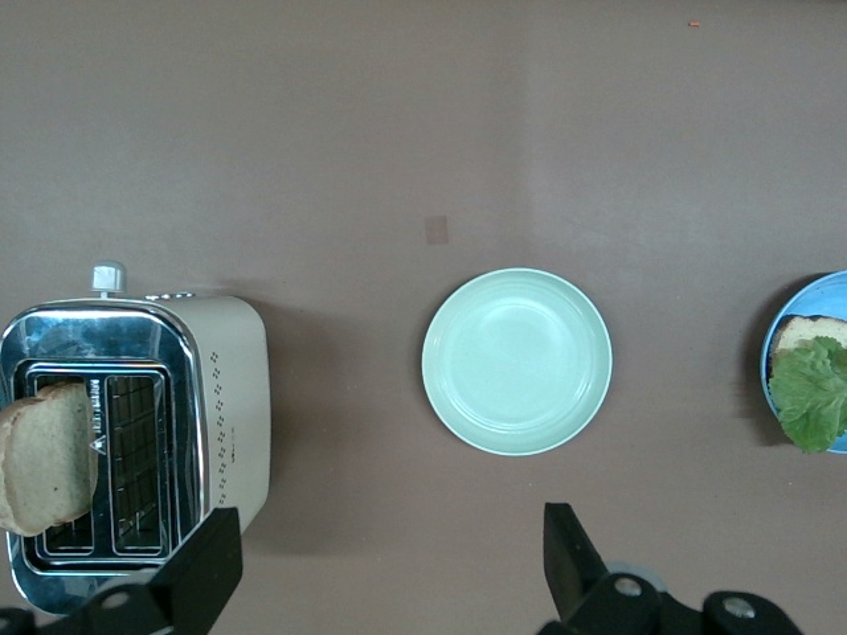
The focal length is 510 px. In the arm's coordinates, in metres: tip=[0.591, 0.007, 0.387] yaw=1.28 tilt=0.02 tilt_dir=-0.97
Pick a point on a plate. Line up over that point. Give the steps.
Plate: pixel (516, 364)
Spot straight below the gripper: (422, 343)
Error right in the image ≈ 0.102 m
Error up in the image ≈ -0.023 m
Image right, in the arm's axes = (cos(yaw), sin(yaw)) = (cos(1.28), sin(1.28)) = (0.287, 0.958)
Image up, in the arm's axes = (-sin(yaw), cos(yaw)) = (-0.958, 0.287)
Move = error right · image right + error up · image up = 0.102 · (0.287, 0.958) + (-0.023) · (-0.958, 0.287) = (0.051, 0.091) m
Target = tip + move = (0.591, 0.007) + (0.051, 0.091) = (0.642, 0.098) m
Length of the move = √(0.051² + 0.091²) = 0.104 m
Lined up to begin with (within 0.02 m)? 0.104 ≥ 0.02, so no
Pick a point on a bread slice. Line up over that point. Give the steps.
Bread slice: pixel (48, 459)
Spot straight below the gripper: (422, 343)
Error right in the image ≈ -0.267 m
Error up in the image ≈ -0.053 m
Image right, in the arm's axes = (cos(yaw), sin(yaw)) = (cos(1.28), sin(1.28)) = (0.287, 0.958)
Image up, in the arm's axes = (-sin(yaw), cos(yaw)) = (-0.958, 0.287)
Move = error right · image right + error up · image up = -0.267 · (0.287, 0.958) + (-0.053) · (-0.958, 0.287) = (-0.026, -0.271) m
Target = tip + move = (0.591, 0.007) + (-0.026, -0.271) = (0.565, -0.264) m
Length of the move = √((-0.026)² + (-0.271)²) = 0.272 m
Lined up to begin with (within 0.02 m)? 0.272 ≥ 0.02, so no
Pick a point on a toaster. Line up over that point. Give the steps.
Toaster: pixel (172, 364)
Spot straight below the gripper: (422, 343)
Error right in the image ≈ -0.179 m
Error up in the image ≈ 0.013 m, ignoring height (the point only appears below the landing spot because of the viewpoint)
Image right, in the arm's axes = (cos(yaw), sin(yaw)) = (cos(1.28), sin(1.28)) = (0.287, 0.958)
Image up, in the arm's axes = (-sin(yaw), cos(yaw)) = (-0.958, 0.287)
Move = error right · image right + error up · image up = -0.179 · (0.287, 0.958) + 0.013 · (-0.958, 0.287) = (-0.064, -0.168) m
Target = tip + move = (0.591, 0.007) + (-0.064, -0.168) = (0.527, -0.161) m
Length of the move = √((-0.064)² + (-0.168)²) = 0.180 m
Lined up to begin with (within 0.02 m)? 0.180 ≥ 0.02, so no
